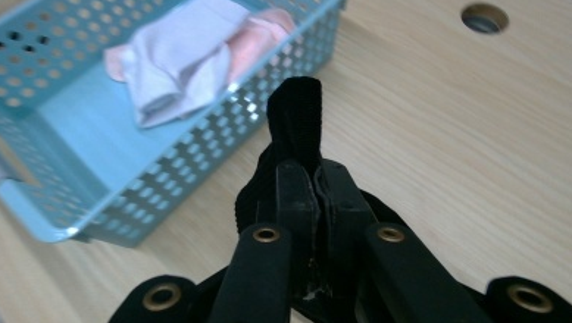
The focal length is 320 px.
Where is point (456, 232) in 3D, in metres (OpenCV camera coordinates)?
(0.135, 0.057, 0.255)

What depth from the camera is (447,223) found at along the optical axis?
0.26 m

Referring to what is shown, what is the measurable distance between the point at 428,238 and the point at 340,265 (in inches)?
8.04

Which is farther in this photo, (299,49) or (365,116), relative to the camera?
(365,116)

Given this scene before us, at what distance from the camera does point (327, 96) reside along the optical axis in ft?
1.04

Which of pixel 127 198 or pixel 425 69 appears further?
pixel 425 69

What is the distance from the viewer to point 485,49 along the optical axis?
0.33 meters

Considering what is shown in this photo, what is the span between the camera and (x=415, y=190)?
0.891 feet

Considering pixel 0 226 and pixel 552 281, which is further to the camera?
pixel 0 226

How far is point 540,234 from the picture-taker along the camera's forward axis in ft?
0.83

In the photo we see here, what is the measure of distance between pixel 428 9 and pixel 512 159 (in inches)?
7.55

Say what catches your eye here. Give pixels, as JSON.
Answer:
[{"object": "black cloth", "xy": [296, 113]}]

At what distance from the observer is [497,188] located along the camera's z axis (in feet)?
0.88

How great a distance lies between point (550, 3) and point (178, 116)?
418 mm

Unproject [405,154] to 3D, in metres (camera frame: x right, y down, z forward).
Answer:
(0.106, -0.006, 0.286)

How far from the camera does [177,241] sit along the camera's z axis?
260mm

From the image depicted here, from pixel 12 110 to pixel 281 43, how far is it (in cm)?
27.2

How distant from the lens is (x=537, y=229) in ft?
0.83
